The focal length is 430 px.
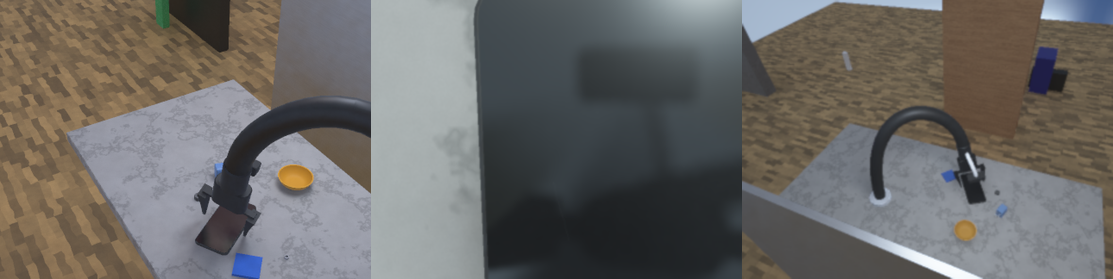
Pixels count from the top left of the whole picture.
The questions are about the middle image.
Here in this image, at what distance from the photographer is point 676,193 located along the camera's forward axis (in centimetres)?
12.0

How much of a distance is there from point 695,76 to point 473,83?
0.216ft

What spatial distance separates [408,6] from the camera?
0.134 metres

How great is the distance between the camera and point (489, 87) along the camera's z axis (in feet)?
0.410

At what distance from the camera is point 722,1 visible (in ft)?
0.365

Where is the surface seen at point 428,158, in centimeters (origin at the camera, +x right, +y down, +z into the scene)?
(-4.2, 0.6, 14.0)

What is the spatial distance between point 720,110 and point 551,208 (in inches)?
2.14

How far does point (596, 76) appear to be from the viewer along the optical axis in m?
0.119

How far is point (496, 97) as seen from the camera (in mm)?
125

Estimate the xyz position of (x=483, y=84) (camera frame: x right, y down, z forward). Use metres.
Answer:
(-0.021, -0.016, 0.125)

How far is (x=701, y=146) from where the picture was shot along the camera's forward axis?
0.384ft

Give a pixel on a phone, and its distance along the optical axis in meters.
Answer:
(617,146), 0.121 meters

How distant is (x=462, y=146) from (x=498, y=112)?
2.0 cm

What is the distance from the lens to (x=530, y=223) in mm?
129
